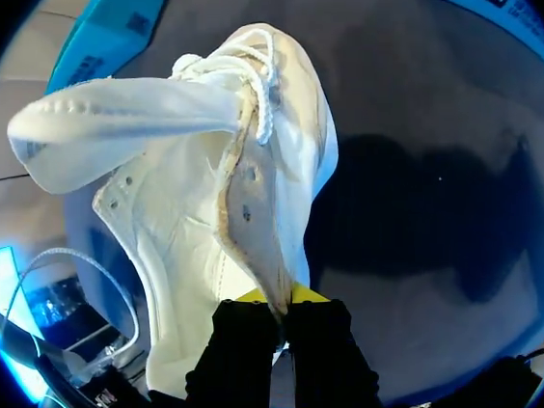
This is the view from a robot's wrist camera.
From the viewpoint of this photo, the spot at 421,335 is 14.7 cm away.
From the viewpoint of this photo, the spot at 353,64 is 14.0 cm away.
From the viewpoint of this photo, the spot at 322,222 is 17.0 cm away.
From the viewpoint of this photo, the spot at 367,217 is 15.7 cm away.
